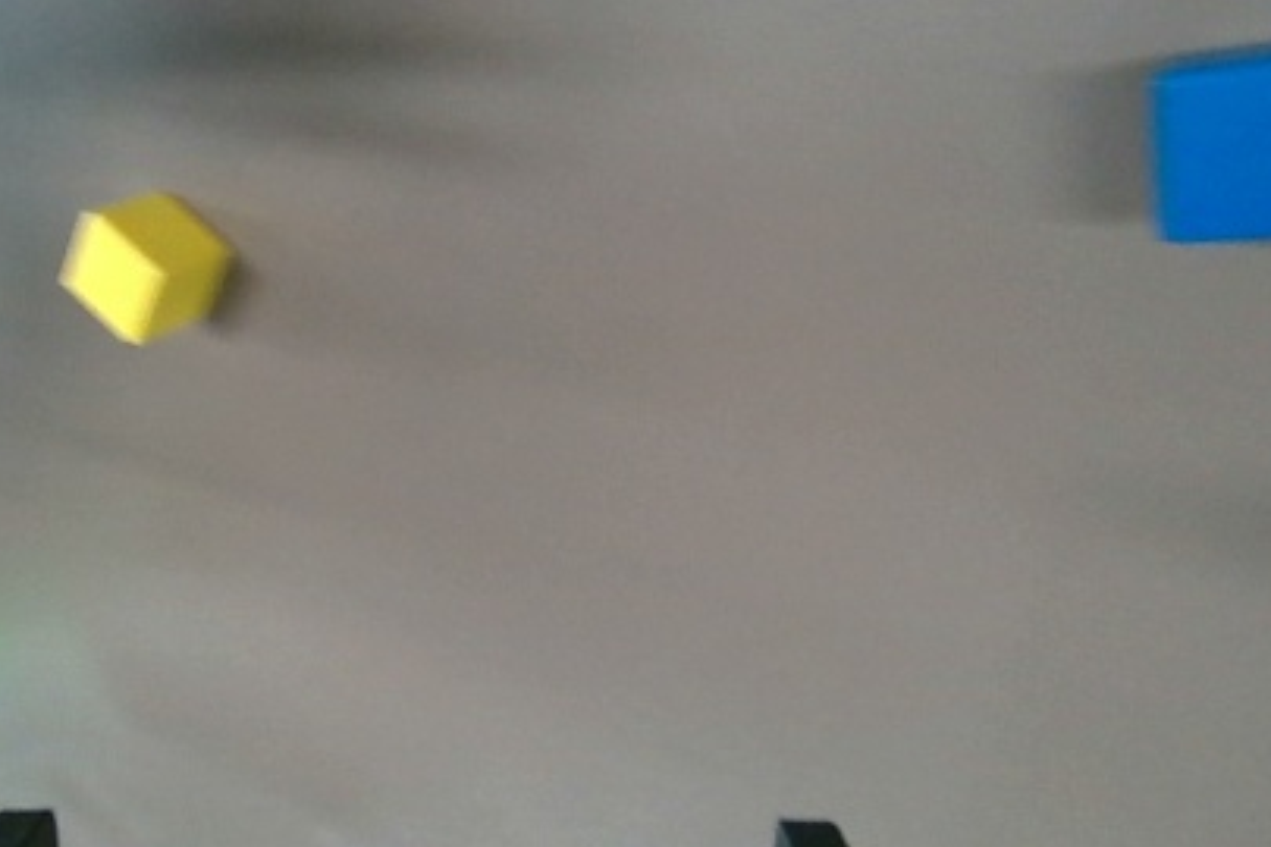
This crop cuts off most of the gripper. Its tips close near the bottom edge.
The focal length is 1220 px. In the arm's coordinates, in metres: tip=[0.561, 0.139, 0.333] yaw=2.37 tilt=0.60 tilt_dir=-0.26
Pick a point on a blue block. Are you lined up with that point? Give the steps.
Blue block: pixel (1266, 130)
Spot straight below the gripper: (956, 251)
Gap right in the image ≈ 0.085 m
Gap up in the image ≈ 0.058 m
Image right, in the arm's axes = (cos(yaw), sin(yaw)) = (cos(2.37), sin(2.37)) = (-0.717, 0.697)
Image up, in the arm's axes = (-sin(yaw), cos(yaw)) = (-0.697, -0.717)
Move = gap right × image right + gap up × image up = 0.085 × (-0.717, 0.697) + 0.058 × (-0.697, -0.717) = (-0.101, 0.018) m
New position = tip + move = (0.561, 0.139) + (-0.101, 0.018) = (0.460, 0.157) m
Distance to move = √((-0.101)² + 0.018²) = 0.103 m
Lined up (within 0.02 m)? 0.103 ≥ 0.02, so no
